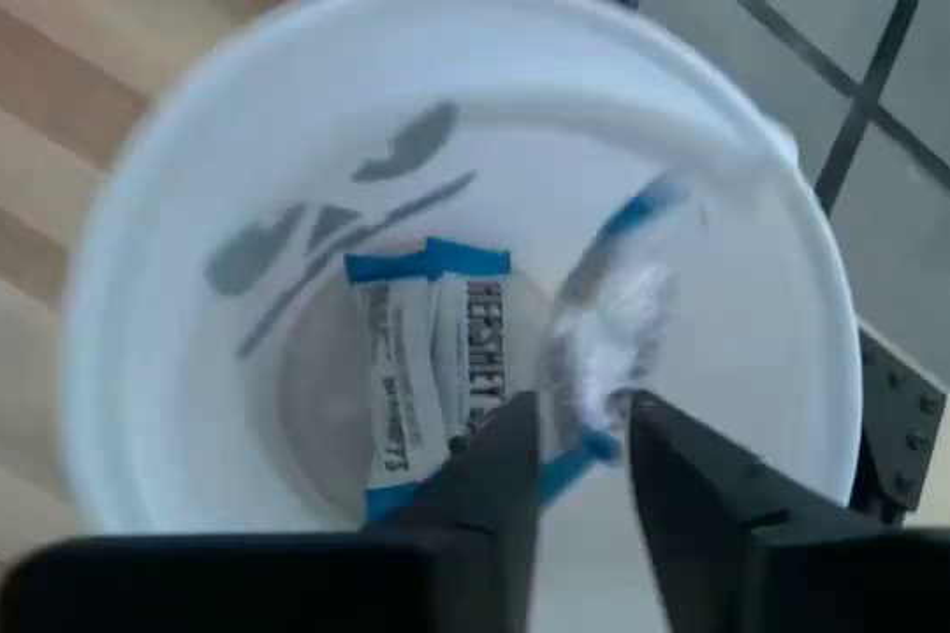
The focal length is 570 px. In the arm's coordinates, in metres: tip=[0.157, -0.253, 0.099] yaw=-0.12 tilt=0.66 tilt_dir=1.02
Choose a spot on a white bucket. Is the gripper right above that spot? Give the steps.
White bucket: pixel (175, 229)
Where the gripper would land: (474, 432)
Error right in the image ≈ -0.076 m
Error up in the image ≈ 0.031 m
Image right, in the arm's axes = (cos(yaw), sin(yaw)) = (cos(-0.12), sin(-0.12)) = (0.993, -0.120)
Image up, in the arm's axes = (-sin(yaw), cos(yaw)) = (0.120, 0.993)
Move = error right * image right + error up * image up = -0.076 * (0.993, -0.120) + 0.031 * (0.120, 0.993) = (-0.072, 0.040) m
Goal = tip + move = (0.157, -0.253) + (-0.072, 0.040) = (0.085, -0.213) m
Distance to move = sqrt((-0.072)^2 + 0.040^2) = 0.082 m
Lined up (within 0.02 m)? 0.082 >= 0.02, so no
